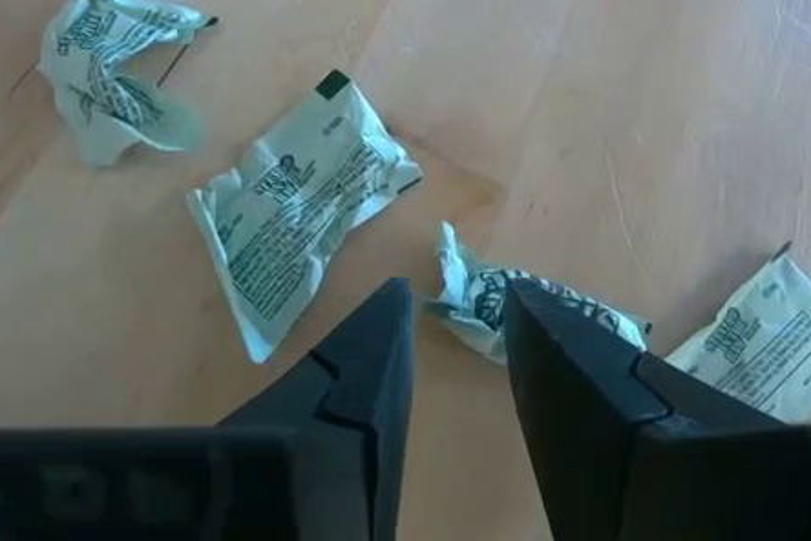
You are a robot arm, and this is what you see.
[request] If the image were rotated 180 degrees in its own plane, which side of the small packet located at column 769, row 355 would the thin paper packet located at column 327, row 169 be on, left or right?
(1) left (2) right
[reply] (2)
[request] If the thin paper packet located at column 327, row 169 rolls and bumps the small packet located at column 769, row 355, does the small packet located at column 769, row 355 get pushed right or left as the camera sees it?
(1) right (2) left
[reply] (1)
